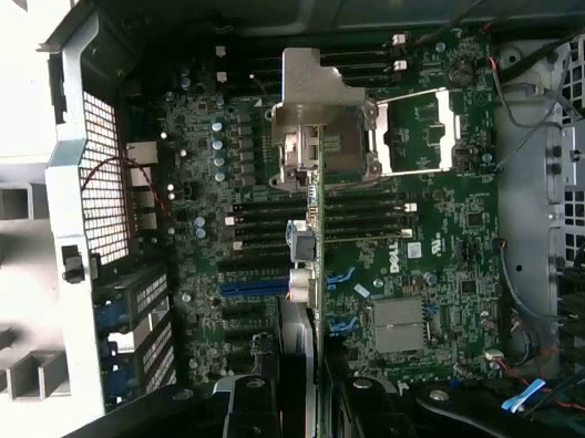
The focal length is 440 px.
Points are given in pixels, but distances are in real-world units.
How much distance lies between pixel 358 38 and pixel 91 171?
0.776 ft

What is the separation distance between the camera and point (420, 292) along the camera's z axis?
0.381 metres

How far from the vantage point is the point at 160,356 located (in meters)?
0.318

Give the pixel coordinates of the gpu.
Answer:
(309, 275)

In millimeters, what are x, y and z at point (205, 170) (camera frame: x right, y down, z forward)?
(-73, -40, 364)

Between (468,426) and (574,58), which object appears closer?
(468,426)

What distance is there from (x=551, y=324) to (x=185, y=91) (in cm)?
37.8

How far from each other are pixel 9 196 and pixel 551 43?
0.474 metres

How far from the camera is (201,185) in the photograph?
0.365 meters

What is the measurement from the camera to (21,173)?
37.1 centimetres

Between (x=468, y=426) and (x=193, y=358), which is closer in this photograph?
(x=468, y=426)

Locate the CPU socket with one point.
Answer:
(326, 137)

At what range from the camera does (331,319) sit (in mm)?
378

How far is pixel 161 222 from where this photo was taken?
0.359m

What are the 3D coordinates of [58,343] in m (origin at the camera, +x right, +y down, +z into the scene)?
(-0.211, 0.112, 0.380)

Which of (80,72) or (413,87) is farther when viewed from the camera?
(413,87)

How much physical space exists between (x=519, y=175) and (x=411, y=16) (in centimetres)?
17.0

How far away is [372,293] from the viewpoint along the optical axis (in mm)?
378

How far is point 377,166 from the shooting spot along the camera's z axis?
366 millimetres
